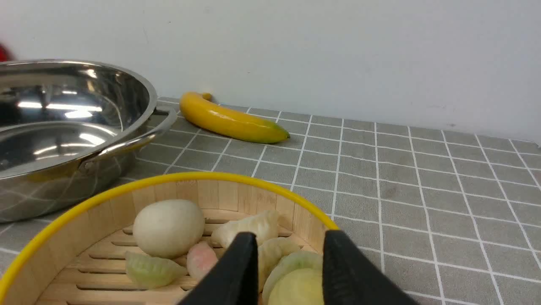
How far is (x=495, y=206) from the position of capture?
0.38 meters

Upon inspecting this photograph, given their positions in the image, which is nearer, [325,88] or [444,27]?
[444,27]

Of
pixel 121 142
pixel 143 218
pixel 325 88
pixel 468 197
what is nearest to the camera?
pixel 143 218

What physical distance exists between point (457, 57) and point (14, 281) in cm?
48.7

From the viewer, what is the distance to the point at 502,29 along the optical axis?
441 millimetres

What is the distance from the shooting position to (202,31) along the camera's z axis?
0.50 m

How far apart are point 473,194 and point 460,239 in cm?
7.8

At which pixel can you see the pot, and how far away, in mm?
(63, 127), 445 mm

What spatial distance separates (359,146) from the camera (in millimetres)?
473

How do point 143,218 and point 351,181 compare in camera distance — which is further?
point 351,181

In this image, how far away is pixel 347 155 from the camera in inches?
17.90

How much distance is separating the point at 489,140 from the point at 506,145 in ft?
0.07

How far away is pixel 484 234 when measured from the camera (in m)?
0.35

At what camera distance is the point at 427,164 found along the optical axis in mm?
446

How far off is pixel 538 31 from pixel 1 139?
604 mm

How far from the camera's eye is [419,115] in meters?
0.52

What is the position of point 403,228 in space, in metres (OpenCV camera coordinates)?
(0.123, 0.067, 0.353)

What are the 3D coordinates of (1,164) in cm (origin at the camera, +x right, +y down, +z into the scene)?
(-27.7, 0.9, 39.5)

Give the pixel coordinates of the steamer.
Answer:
(169, 199)
